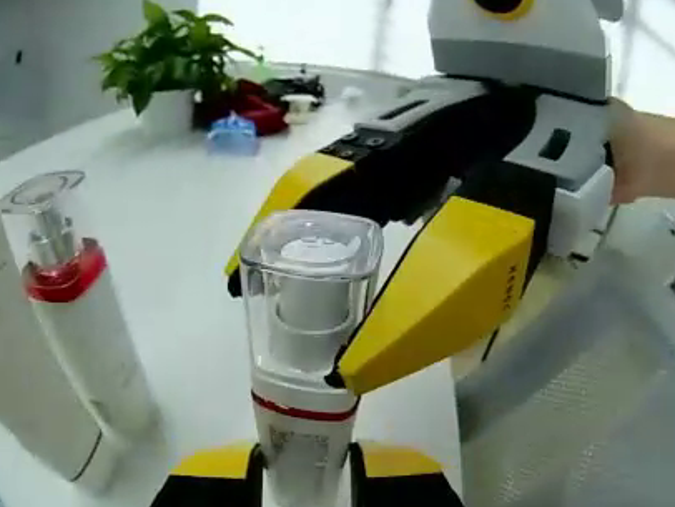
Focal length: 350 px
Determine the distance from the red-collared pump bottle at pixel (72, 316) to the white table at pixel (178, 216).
33.8 cm

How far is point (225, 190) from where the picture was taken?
52.3 cm

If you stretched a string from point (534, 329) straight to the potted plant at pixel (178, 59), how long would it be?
80.3 cm

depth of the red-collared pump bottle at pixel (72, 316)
12.0 cm

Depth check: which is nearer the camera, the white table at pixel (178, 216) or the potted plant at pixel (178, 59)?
the white table

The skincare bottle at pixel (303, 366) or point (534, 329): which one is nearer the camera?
the skincare bottle at pixel (303, 366)

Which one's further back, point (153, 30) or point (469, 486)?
point (153, 30)

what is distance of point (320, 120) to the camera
111.7 cm

